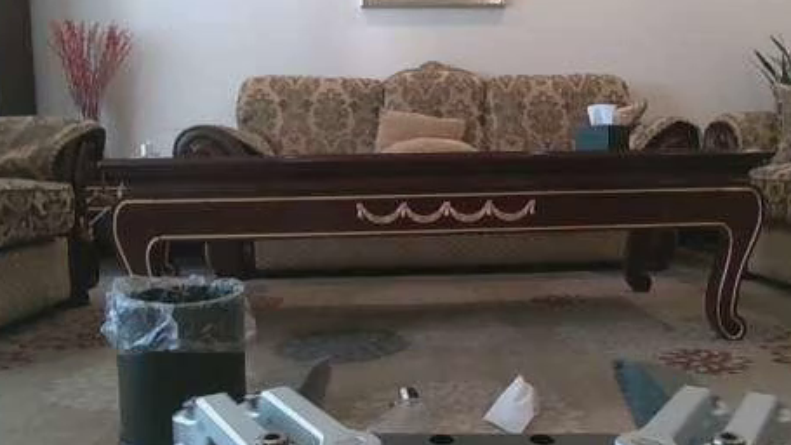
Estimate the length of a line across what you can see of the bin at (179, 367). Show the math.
Real size ≈ 20.4 cm
Edge pixels: (119, 367), (244, 367)
Apparent size = 244 - 119 = 125 px
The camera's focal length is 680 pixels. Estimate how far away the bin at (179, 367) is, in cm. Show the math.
Distance from the camera = focal length × real size / apparent size = 680 × 20.4 / 125 = 111.0 cm
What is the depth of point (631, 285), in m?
2.555
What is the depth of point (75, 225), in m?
2.327
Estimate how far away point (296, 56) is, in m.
3.816
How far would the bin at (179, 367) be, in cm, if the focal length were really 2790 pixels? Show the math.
Distance from the camera = focal length × real size / apparent size = 2790 × 20.4 / 125 = 455.3 cm
